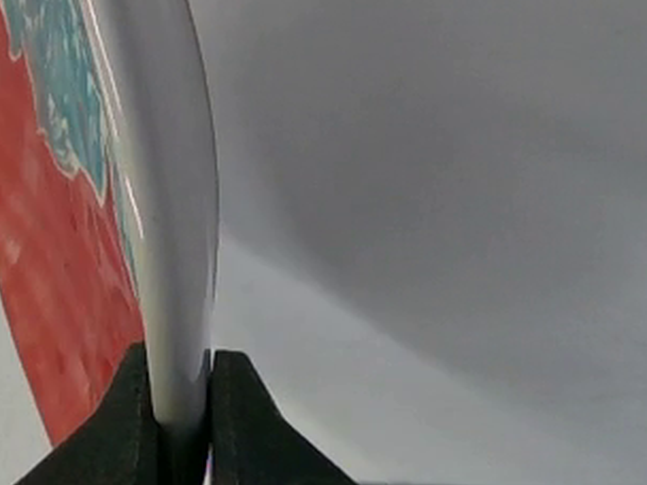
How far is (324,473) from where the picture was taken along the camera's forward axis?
9.0cm

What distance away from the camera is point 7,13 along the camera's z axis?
190mm

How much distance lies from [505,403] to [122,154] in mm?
192

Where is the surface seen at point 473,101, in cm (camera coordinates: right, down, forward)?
(4.3, -4.2, 25.7)

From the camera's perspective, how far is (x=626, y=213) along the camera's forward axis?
23.8 centimetres

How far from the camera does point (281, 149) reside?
0.30 meters

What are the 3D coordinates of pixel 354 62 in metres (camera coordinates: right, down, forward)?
(0.009, -0.059, 0.279)

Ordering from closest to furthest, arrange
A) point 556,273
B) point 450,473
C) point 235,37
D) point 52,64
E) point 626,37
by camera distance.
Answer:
point 52,64 → point 626,37 → point 556,273 → point 450,473 → point 235,37

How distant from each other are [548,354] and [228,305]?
0.13 m

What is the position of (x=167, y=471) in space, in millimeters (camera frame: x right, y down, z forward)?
(-20, 30, 107)

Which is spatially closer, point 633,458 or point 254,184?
point 633,458

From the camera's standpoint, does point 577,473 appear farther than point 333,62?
No

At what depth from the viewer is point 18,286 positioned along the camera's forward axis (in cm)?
23.8

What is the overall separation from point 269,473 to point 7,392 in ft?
1.29

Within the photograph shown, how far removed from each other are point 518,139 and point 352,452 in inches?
4.96

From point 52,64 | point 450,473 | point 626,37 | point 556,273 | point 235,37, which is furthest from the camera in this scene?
point 235,37

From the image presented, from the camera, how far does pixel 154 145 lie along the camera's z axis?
0.340ft

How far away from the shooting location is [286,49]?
11.61 inches

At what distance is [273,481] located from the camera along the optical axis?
3.39 inches

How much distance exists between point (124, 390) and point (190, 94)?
42 millimetres

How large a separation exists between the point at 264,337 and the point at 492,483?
97 millimetres

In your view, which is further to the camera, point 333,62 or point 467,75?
point 333,62

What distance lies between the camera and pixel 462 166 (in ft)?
0.86
